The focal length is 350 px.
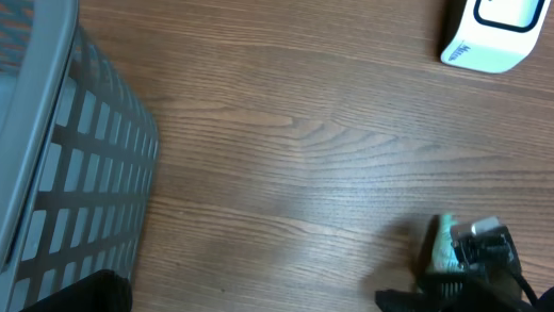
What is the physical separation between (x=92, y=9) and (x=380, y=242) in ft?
1.516

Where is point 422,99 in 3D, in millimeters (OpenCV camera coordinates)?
(184, -71, 432)

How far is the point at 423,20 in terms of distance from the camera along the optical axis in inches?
17.58

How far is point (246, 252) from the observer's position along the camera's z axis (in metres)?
0.407

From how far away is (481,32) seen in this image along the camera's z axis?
37.8 centimetres

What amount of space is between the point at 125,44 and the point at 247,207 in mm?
254

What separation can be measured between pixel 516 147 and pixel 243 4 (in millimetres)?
391

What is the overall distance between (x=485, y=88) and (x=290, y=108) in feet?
0.826

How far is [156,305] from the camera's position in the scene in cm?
39.9

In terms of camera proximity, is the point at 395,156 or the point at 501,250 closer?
the point at 501,250

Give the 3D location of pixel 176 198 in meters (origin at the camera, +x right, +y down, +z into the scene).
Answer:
(-0.119, 0.051, 0.416)

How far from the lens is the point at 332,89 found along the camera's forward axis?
0.434 meters

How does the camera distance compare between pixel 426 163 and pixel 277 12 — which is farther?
pixel 277 12

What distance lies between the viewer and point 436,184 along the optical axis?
1.370 feet

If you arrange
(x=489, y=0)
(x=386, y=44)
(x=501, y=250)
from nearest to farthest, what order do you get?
(x=501, y=250) → (x=489, y=0) → (x=386, y=44)

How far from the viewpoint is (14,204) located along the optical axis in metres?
0.136

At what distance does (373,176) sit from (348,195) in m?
0.039

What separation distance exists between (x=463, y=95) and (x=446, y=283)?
0.780 feet

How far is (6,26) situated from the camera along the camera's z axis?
270mm

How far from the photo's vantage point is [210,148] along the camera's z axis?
1.391ft

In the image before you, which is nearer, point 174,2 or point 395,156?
point 395,156

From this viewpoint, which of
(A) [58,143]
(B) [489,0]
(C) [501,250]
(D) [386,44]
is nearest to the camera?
(A) [58,143]

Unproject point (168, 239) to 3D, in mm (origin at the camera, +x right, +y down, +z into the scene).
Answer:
(-127, 98, 409)
